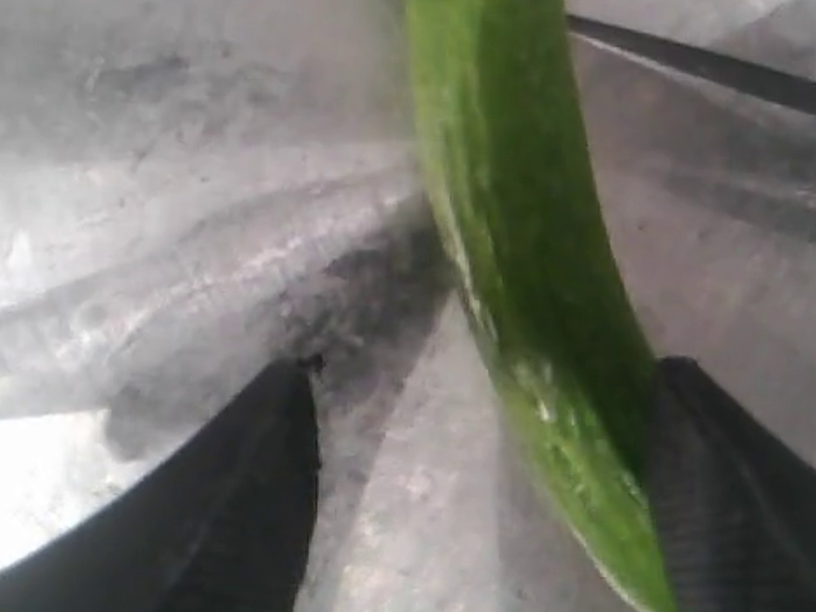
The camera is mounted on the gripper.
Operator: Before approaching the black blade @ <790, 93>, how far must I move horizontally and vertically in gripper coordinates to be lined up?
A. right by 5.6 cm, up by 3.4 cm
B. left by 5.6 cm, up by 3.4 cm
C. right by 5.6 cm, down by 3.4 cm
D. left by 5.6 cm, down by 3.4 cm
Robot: A
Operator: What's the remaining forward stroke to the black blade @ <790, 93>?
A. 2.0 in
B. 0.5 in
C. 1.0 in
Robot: A
